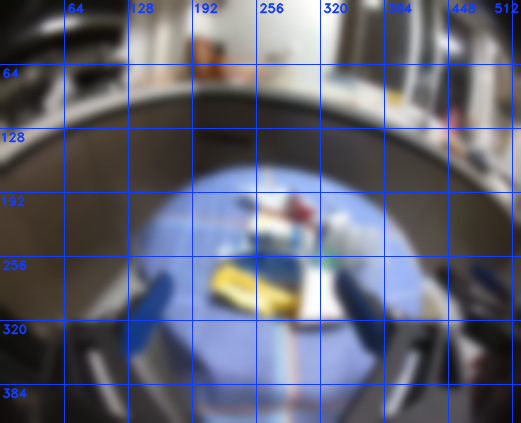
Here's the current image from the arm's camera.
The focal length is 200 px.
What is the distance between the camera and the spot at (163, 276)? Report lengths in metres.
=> 0.099
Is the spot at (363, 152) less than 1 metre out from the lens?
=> Yes
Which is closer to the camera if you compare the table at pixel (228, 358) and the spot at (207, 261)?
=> table at pixel (228, 358)
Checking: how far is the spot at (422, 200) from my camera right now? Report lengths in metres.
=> 0.765
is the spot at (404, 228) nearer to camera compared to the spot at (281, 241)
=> No
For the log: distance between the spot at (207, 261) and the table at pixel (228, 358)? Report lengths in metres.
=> 0.153
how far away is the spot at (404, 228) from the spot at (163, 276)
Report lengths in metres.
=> 1.190
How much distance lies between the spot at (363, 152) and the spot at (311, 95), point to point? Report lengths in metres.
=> 0.350
